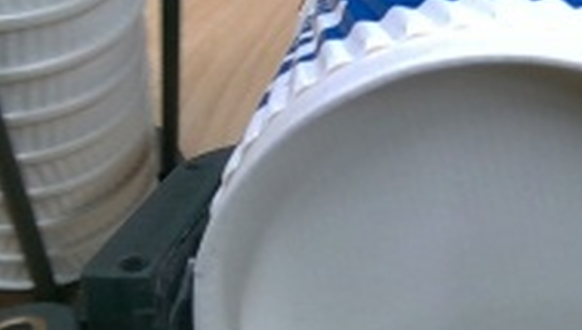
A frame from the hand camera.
Report the depth value at the cup at (491, 245). The range from the camera to the cup at (491, 245) is 0.068 m.
Next, the distance between point (565, 47) and point (509, 121). Point (565, 47) and point (509, 121) are 0.009 m apart.
